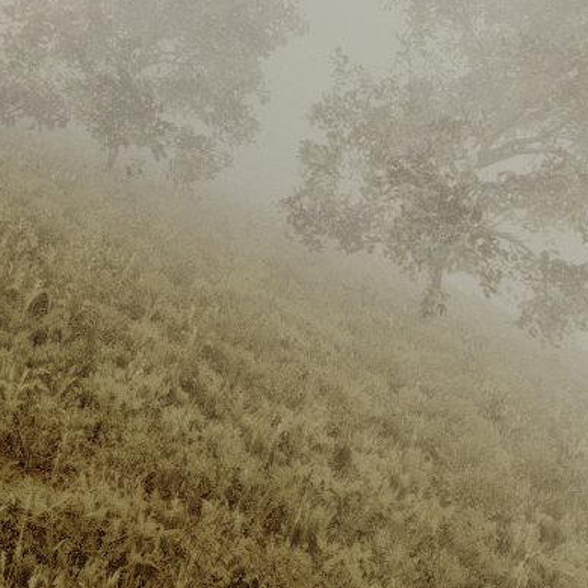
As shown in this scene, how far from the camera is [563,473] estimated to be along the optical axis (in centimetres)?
662

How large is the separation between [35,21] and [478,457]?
18979 mm

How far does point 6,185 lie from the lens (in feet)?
35.4

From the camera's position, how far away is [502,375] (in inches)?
429

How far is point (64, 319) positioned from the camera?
17.9 feet

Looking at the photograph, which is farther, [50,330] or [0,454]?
[50,330]

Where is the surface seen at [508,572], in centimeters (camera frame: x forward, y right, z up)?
(484, 184, -237)

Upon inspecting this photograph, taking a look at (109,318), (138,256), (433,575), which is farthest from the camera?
(138,256)

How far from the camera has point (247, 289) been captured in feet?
30.4

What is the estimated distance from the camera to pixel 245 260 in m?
12.5

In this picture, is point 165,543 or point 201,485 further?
point 201,485

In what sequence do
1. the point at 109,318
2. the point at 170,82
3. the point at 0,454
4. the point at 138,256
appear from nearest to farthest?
the point at 0,454 < the point at 109,318 < the point at 138,256 < the point at 170,82

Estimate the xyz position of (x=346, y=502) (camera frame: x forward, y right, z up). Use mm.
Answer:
(4950, 464, -1897)

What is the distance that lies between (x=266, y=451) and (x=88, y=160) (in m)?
20.3

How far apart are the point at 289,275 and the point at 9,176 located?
833 cm

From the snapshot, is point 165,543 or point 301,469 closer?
point 165,543

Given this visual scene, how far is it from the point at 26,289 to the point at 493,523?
5550 millimetres

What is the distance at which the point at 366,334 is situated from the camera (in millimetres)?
10009

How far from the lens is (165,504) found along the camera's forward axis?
3.90 m

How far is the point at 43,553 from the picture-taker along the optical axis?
309cm

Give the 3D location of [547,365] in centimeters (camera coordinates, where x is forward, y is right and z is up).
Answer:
(1460, 700, -182)

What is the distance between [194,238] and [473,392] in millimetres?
8577
